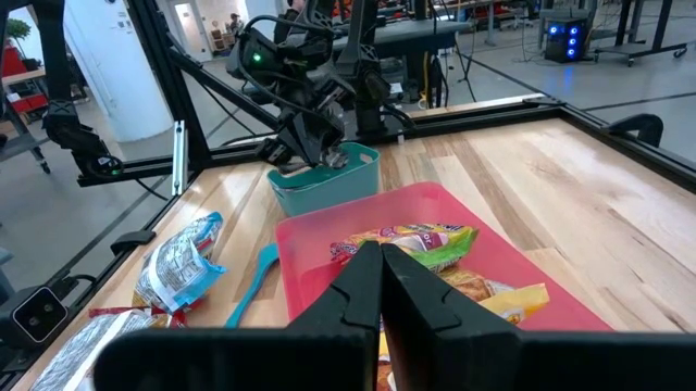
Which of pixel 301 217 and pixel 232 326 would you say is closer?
pixel 232 326

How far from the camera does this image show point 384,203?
396 mm

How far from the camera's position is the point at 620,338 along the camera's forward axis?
0.117ft

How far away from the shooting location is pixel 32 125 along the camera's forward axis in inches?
150.26

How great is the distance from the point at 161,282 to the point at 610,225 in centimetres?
48.0

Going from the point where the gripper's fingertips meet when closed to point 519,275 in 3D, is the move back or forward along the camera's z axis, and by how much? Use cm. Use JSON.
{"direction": "forward", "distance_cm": 16.7}

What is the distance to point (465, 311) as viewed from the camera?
0.06 meters

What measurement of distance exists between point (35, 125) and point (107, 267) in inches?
183.57

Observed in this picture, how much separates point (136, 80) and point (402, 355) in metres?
4.22

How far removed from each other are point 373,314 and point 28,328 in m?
0.44

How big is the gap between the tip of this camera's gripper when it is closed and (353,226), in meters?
0.29

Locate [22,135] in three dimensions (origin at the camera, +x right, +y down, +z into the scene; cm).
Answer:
(-319.6, -61.1, 344.4)

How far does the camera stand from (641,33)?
4047mm

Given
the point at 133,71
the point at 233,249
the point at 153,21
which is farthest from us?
the point at 133,71

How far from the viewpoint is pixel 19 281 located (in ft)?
6.87

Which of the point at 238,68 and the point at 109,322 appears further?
the point at 238,68

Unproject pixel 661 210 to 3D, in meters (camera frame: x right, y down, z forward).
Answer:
(0.354, 0.014, 0.397)

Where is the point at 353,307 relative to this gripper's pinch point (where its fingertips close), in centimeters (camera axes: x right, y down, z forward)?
(-1.0, 0.2, -4.4)

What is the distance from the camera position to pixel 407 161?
619 mm

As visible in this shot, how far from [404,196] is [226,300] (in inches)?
8.88

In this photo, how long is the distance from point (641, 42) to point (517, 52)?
1.30 m

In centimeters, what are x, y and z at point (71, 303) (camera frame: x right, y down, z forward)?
(-32.4, 12.4, 41.0)

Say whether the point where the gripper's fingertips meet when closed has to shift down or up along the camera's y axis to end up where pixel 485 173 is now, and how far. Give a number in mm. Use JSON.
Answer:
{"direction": "up", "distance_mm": 56}

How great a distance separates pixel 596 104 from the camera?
294.5 cm

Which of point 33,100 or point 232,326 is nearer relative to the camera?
point 232,326

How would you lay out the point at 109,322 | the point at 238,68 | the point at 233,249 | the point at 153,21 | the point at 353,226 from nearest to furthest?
the point at 109,322, the point at 353,226, the point at 233,249, the point at 238,68, the point at 153,21

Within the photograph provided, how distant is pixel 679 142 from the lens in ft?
7.39
